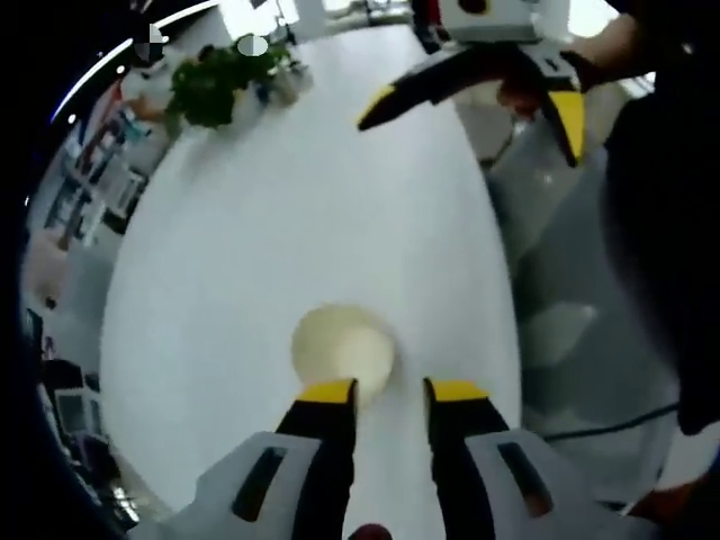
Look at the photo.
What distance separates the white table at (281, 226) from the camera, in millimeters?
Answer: 339 mm
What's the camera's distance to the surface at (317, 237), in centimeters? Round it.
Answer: 32 cm
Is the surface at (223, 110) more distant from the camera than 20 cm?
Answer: yep
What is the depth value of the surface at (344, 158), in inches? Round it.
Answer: 15 in
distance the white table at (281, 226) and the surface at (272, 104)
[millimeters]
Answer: 531 mm
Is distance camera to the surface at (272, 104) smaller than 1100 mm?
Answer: yep
